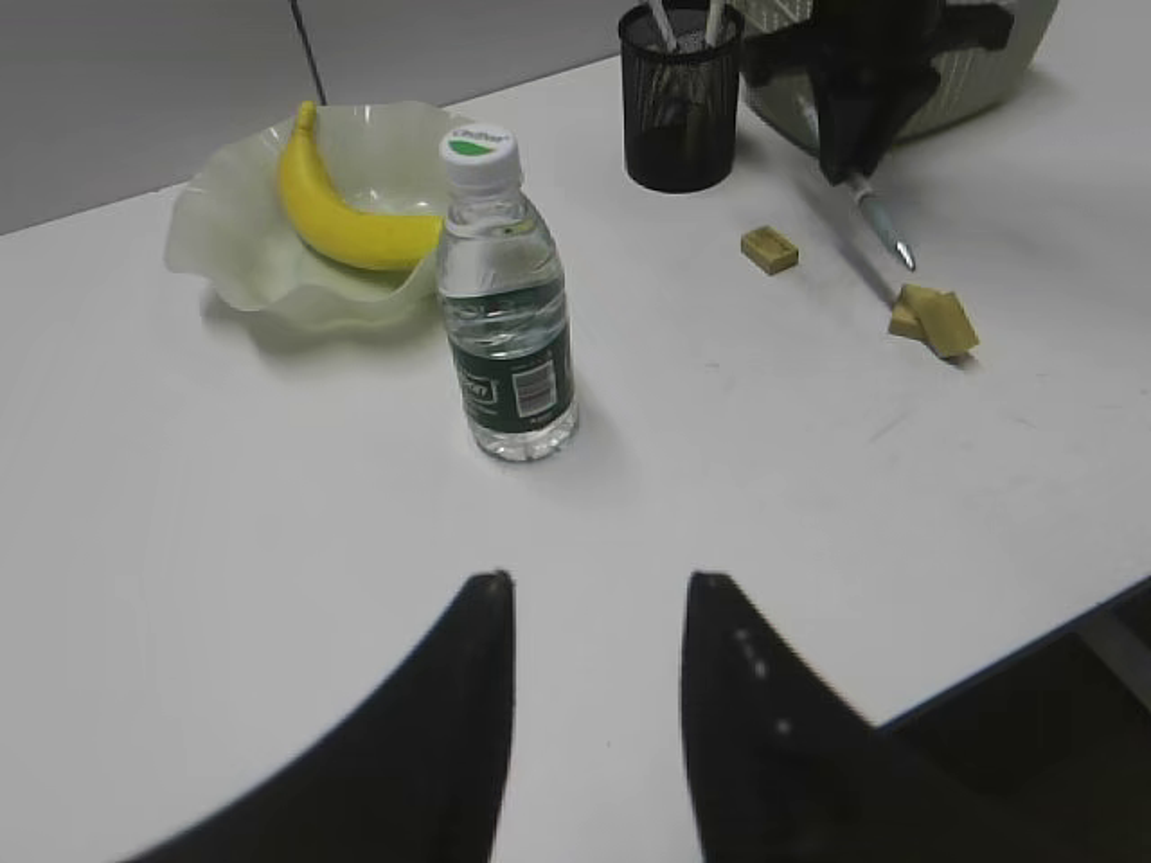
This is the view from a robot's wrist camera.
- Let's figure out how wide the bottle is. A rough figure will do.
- 5 centimeters
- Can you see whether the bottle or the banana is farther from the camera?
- the banana
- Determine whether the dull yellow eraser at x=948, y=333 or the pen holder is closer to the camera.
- the dull yellow eraser
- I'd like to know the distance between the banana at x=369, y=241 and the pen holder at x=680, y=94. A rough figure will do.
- 22 centimeters
